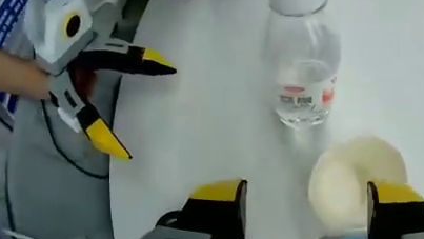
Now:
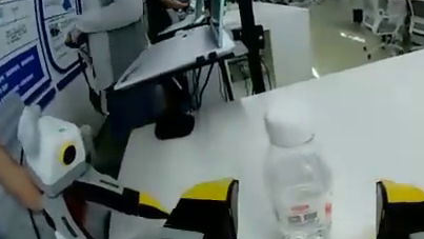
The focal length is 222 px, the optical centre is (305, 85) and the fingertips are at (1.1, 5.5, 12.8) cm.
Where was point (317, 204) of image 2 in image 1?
[314, 89]
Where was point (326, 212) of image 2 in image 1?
[324, 100]
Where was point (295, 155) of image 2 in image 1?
[299, 26]
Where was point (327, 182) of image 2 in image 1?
[335, 63]
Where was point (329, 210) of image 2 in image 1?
[329, 98]
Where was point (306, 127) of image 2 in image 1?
out of view
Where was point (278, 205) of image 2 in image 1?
[273, 81]
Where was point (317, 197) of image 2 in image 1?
[317, 81]
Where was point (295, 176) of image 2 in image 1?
[294, 51]
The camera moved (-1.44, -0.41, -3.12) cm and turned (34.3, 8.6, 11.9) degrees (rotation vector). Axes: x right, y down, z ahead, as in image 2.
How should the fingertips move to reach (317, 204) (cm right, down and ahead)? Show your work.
In image 1: (314, 89)
Lens distortion: too large to triangulate
Depth by eye ≈ 15.6 cm
Right of the camera ≈ 0.9 cm
Down from the camera ≈ 9.3 cm
From the fingertips = (right, down, depth) - fingertips = (0.9, 9.3, 15.6) - (1.1, 5.5, 12.8) = (-0.2, 3.8, 2.8) cm
Between the fingers? no
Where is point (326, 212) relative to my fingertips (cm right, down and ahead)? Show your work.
In image 1: (324, 100)
Lens distortion: too large to triangulate
Depth by eye ≈ 16.8 cm
Right of the camera ≈ 1.8 cm
Down from the camera ≈ 10.9 cm
From the fingertips = (right, down, depth) - fingertips = (1.8, 10.9, 16.8) - (1.1, 5.5, 12.8) = (0.7, 5.4, 4.0) cm
Between the fingers? no
